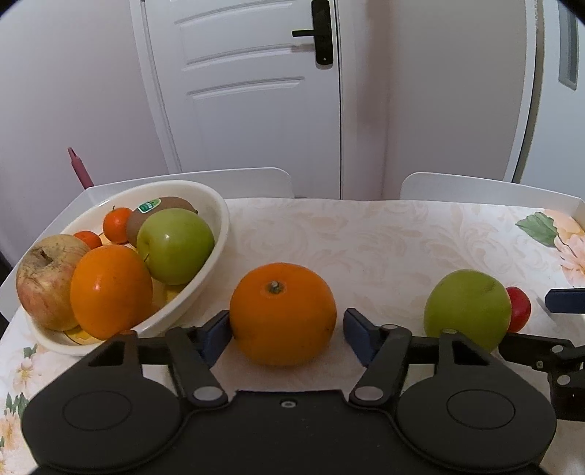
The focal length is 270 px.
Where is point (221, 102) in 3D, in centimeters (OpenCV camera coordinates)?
(-28.7, -62.8, 98.8)

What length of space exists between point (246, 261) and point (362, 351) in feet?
0.401

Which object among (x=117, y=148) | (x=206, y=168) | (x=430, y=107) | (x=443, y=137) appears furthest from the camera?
(x=206, y=168)

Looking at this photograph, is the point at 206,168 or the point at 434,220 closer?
the point at 434,220

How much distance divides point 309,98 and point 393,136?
0.360 metres

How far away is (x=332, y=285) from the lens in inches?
7.34

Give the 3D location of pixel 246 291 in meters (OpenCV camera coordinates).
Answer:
(-0.022, 0.019, 0.131)

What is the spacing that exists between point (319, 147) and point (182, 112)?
62.8 centimetres

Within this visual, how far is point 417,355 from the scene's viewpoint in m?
0.089

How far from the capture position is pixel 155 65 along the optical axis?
0.863m

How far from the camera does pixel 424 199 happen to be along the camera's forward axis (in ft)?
0.795

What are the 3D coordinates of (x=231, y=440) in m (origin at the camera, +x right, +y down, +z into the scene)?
(-0.012, 0.039, 0.046)

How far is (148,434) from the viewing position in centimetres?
4.2

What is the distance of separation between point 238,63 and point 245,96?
0.151m

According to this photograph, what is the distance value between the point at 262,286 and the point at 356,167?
111.9cm

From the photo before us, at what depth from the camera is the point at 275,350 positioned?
0.122 meters

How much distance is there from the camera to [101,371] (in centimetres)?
6.0

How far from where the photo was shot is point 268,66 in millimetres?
872

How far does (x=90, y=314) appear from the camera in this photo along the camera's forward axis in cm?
11.8

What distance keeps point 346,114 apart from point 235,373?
106.8 cm

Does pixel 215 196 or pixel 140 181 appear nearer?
pixel 215 196

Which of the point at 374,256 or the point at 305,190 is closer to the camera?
the point at 374,256

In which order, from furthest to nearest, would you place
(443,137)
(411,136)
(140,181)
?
(411,136) → (443,137) → (140,181)
